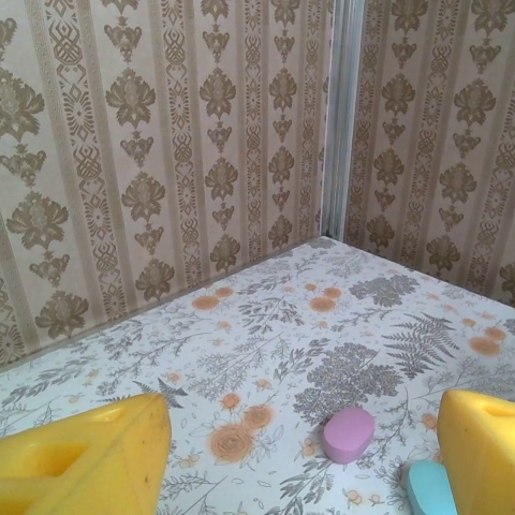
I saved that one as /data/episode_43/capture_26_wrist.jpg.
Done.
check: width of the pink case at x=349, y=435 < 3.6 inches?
Yes.
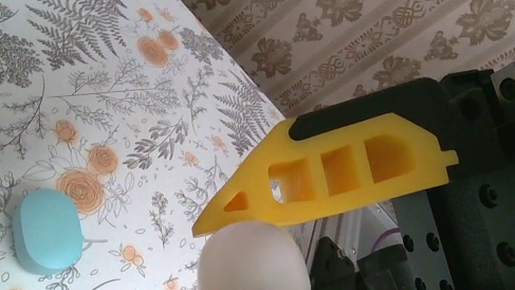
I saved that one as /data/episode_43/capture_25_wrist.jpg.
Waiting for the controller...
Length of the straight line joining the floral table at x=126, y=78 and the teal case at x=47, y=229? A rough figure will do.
About 8 inches.
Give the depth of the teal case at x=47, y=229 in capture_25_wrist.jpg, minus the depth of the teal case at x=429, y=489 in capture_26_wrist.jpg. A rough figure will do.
-3 inches.
